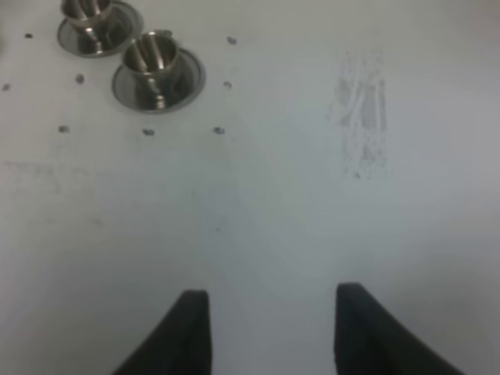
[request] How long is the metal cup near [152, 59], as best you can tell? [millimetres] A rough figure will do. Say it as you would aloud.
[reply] Seventy-four millimetres.
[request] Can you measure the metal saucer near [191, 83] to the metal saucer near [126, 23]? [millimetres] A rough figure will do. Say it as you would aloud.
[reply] One hundred thirty millimetres.
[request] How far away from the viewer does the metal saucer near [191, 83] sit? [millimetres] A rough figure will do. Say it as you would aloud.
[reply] Four hundred ninety-four millimetres.
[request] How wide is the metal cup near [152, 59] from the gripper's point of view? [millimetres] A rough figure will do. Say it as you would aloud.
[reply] Forty-eight millimetres.
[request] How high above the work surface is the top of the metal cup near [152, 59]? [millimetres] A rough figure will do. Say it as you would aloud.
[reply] Forty-two millimetres.
